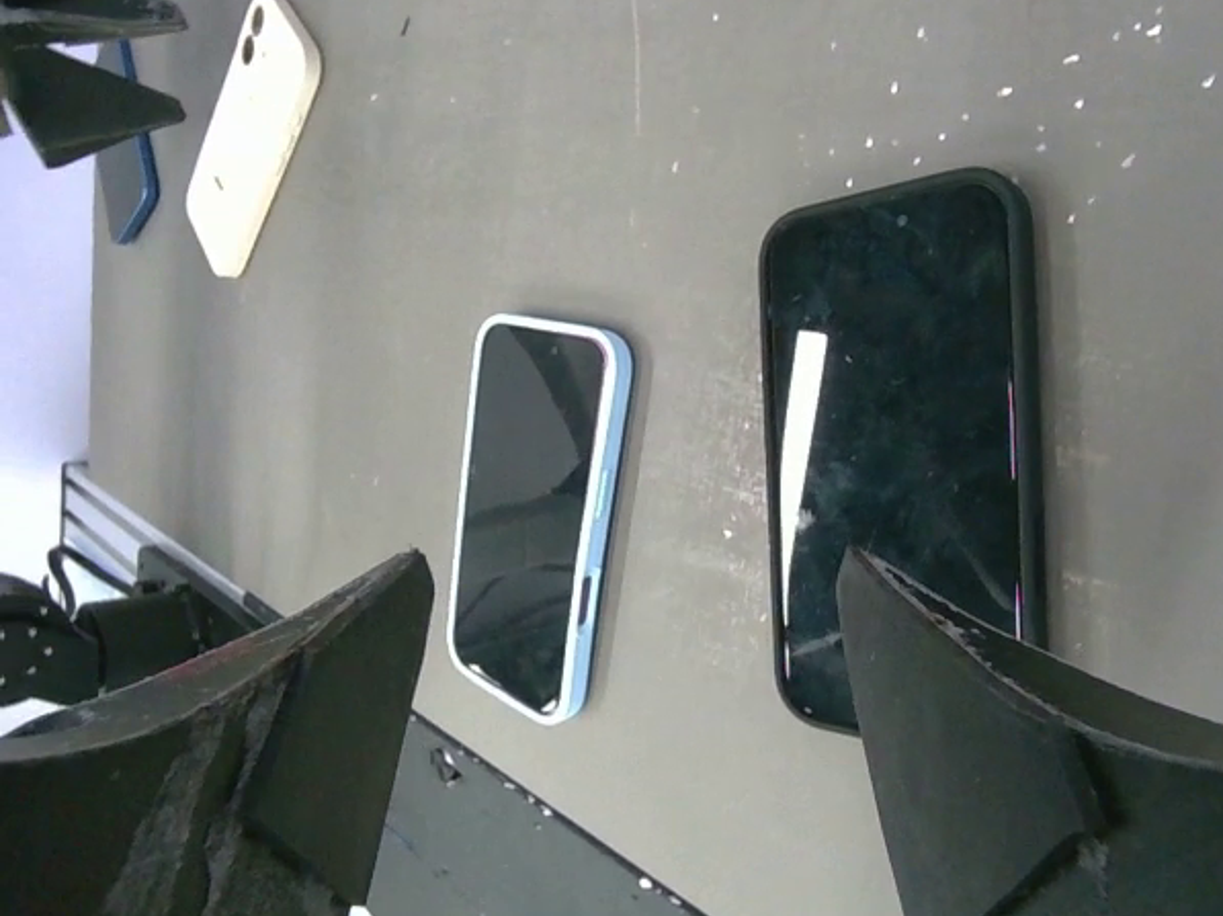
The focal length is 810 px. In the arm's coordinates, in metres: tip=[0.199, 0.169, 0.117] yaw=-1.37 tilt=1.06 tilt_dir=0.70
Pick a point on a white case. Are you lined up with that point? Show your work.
White case: at (275, 68)
Where the gripper would land if lowered vertically: (860, 534)
Gap right in the picture ~ -0.329 m
Gap up in the picture ~ 0.226 m
Picture right, in the arm's axes = (cos(yaw), sin(yaw)) = (cos(-1.37), sin(-1.37)) = (0.199, -0.980)
Picture up, in the arm's axes = (-sin(yaw), cos(yaw)) = (0.980, 0.199)
Move = gap right * picture right + gap up * picture up = -0.329 * (0.199, -0.980) + 0.226 * (0.980, 0.199) = (0.156, 0.367) m
Target = tip + move = (0.199, 0.169) + (0.156, 0.367) = (0.355, 0.536) m
Distance to move = sqrt(0.156**2 + 0.367**2) = 0.399 m
Lined up (within 0.02 m)? 0.399 >= 0.02, so no
